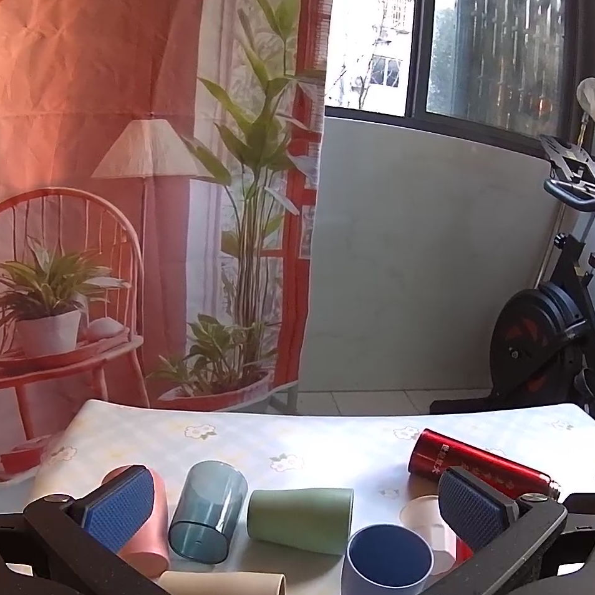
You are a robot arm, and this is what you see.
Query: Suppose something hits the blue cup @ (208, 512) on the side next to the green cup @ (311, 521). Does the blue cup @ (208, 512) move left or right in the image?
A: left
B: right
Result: A
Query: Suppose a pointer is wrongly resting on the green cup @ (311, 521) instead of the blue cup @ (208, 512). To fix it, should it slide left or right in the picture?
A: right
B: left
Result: B
